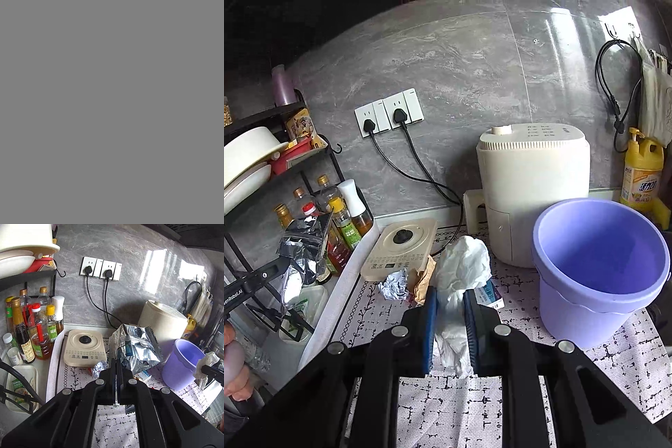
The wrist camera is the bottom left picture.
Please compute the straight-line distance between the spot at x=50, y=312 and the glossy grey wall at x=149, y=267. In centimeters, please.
Approximately 49.9 centimeters

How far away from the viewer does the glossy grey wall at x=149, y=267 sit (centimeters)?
Approximately 42.5 centimeters

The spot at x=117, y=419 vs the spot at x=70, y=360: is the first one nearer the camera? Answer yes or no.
Yes

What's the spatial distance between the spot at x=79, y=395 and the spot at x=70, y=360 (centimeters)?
Approximately 32.3 centimeters

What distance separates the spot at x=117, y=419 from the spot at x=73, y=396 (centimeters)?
Approximately 27.3 centimeters

